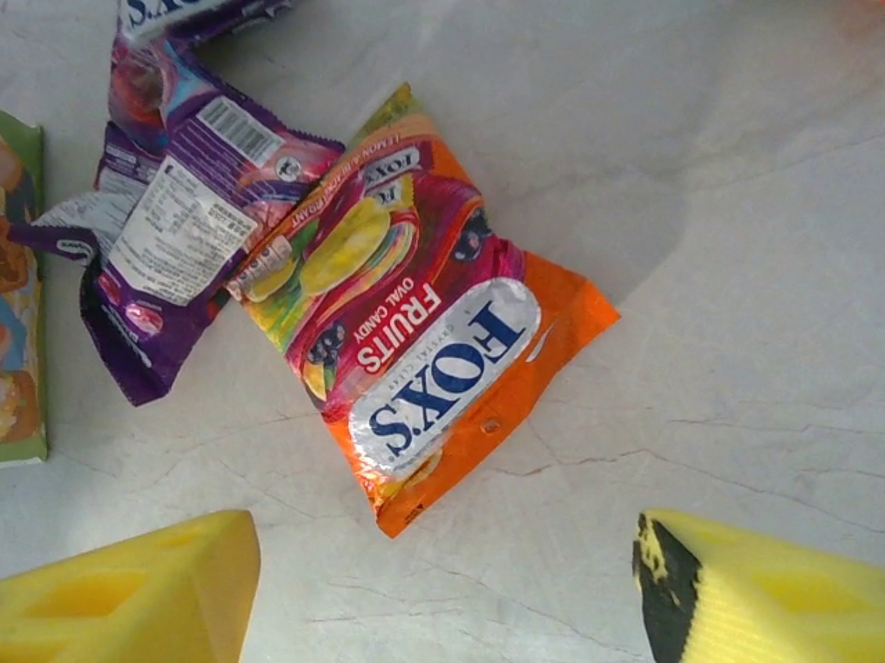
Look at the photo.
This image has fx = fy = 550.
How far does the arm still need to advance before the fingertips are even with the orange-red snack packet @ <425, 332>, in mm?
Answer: 124 millimetres from the fingertips.
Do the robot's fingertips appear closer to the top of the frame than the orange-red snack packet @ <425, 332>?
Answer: No.
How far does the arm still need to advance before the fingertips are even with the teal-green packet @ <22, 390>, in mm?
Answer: 180 millimetres from the fingertips.
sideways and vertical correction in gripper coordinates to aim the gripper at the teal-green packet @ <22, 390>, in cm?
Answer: Aligning the claw with the teal-green packet @ <22, 390> in the gripper frame takes 22.7 centimetres to the left and 8.5 centimetres down.
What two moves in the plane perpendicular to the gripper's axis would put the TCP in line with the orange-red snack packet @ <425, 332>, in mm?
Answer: You'd move 6 millimetres to the left and 21 millimetres down.
